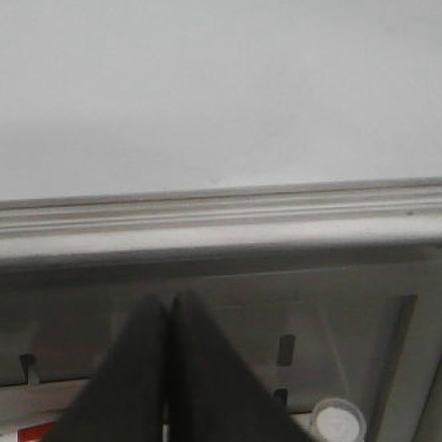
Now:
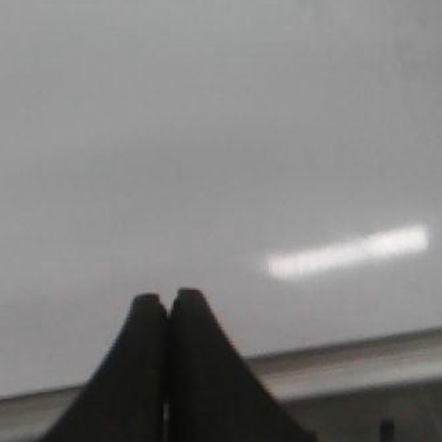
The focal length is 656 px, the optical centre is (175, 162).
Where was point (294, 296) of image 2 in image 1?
[209, 127]
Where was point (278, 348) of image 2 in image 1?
[181, 187]
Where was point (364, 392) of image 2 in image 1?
[277, 247]
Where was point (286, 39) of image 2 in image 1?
out of view
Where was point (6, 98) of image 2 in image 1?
out of view
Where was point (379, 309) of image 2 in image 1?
[308, 153]
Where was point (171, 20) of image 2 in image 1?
out of view
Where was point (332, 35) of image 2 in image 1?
out of view
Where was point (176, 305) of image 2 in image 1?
on the gripper
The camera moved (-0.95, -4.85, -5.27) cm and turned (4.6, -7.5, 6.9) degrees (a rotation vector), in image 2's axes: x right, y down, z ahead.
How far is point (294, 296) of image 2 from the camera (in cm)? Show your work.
In image 1: (209, 127)
Lens distortion: small
Corrected for the turn = (209, 127) rotated by (-4.6, 7.5, -6.9) degrees = (295, 170)
Parallax in y = 170 − 296 = -126 px
Pixels from centre = 170 − 162 = 8 px
Depth = (focal length × move down − pixels from centre × move ahead) ÷ parallax = (656 × (-4.85) − 8 × (-5.27)) ÷ (-126) = (-3181.6 − (-42.16)) ÷ (-126) = -3139.44 ÷ (-126) = 24.9 cm
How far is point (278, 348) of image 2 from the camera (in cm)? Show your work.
In image 1: (181, 187)
Lens distortion: small
Corrected for the turn = (181, 187) rotated by (-4.6, 7.5, -6.9) degrees = (274, 234)
Parallax in y = 234 − 348 = -114 px
Pixels from centre = 234 − 162 = 72 px
Depth = (focal length × move down − pixels from centre × move ahead) ÷ parallax = (656 × (-4.85) − 72 × (-5.27)) ÷ (-114) = (-3181.6 − (-379.44)) ÷ (-114) = -2802.16 ÷ (-114) = 24.6 cm
